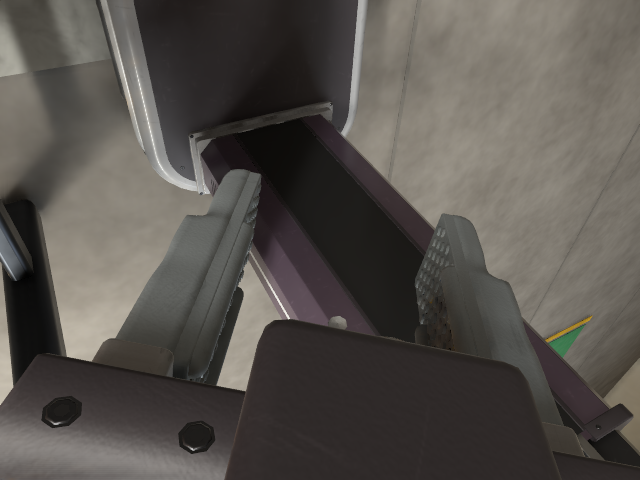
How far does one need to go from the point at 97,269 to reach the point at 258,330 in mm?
637

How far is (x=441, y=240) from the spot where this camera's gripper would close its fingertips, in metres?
0.031

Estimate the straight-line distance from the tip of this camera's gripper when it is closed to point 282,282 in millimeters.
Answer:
468

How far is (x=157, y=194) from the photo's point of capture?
114.9 centimetres

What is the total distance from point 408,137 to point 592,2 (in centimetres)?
65.9

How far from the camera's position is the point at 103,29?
2.602 ft

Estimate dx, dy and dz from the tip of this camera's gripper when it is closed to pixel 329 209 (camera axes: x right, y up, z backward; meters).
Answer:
(0.006, 0.040, -0.537)

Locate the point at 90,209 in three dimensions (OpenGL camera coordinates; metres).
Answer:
(-0.506, 0.067, -1.092)

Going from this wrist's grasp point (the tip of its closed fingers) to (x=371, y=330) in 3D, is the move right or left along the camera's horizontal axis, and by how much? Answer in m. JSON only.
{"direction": "right", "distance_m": 0.050}

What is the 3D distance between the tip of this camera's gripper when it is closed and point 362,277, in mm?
453

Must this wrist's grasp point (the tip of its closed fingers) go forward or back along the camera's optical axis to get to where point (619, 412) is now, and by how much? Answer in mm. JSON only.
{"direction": "forward", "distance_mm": 330}

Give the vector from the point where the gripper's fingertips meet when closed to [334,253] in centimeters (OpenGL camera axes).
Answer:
(1.1, -2.1, -47.6)

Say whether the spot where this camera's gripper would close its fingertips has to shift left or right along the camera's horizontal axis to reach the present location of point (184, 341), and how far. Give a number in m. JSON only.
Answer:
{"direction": "left", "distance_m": 0.032}

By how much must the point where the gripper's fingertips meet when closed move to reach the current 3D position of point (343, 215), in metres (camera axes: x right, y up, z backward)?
(0.025, 0.031, -0.529)

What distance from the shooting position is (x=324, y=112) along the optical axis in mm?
885

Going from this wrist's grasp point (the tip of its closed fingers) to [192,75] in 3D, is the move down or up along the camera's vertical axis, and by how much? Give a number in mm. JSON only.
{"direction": "up", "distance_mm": 245}

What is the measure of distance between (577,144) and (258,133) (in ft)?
5.065

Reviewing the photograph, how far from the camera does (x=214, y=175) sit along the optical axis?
0.776 meters

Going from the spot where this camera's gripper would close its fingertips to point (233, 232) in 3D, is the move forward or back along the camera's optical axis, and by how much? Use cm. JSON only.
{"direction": "back", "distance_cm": 3.7}

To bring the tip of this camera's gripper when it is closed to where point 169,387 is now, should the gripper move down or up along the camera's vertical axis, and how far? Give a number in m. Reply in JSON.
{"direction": "down", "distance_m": 0.024}
